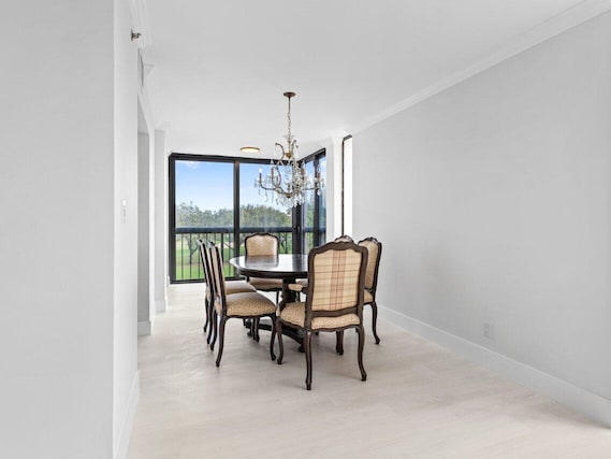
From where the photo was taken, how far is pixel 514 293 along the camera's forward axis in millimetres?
3011

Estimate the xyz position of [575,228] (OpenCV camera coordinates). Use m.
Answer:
(1.74, -0.01, 2.58)

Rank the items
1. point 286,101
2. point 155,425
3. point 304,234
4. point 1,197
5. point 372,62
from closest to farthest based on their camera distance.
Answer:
point 1,197
point 155,425
point 372,62
point 286,101
point 304,234

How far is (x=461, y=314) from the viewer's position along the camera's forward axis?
3524mm

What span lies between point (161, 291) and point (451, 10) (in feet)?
14.4

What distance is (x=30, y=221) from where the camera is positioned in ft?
5.10

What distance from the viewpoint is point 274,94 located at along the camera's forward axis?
156 inches

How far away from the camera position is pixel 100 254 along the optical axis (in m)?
1.64

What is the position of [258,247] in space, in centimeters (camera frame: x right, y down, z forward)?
(-65, 25, 529)

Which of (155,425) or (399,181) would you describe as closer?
(155,425)

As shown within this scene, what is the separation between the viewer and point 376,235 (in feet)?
16.1

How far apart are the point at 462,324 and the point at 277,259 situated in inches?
77.6

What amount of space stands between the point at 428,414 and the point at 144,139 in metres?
3.66

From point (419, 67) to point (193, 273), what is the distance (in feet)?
18.4

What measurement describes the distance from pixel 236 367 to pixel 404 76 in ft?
9.63

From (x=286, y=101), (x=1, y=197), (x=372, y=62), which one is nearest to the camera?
(x=1, y=197)

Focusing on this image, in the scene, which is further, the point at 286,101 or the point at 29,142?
the point at 286,101

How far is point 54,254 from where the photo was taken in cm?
158

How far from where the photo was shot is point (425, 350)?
11.8 ft

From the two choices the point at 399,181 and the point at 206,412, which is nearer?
the point at 206,412

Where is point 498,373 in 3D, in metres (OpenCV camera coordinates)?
(1.50, 1.12, 3.09)

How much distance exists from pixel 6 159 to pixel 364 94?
3.27m

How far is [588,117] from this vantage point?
98.3 inches
